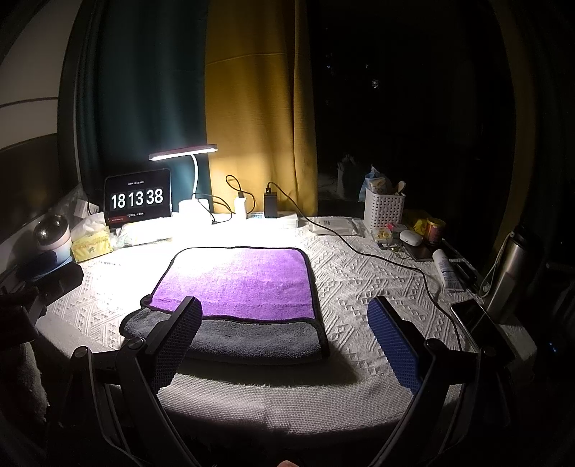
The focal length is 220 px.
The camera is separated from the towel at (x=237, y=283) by 0.396 m.
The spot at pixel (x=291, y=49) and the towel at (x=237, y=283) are 0.596 m apart.
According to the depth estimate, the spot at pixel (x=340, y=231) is 0.585 m from the camera.
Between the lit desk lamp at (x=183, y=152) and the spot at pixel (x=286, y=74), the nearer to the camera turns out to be the lit desk lamp at (x=183, y=152).
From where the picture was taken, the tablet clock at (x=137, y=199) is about 0.590 m away.
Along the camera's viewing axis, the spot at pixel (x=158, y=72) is 0.457 m out.
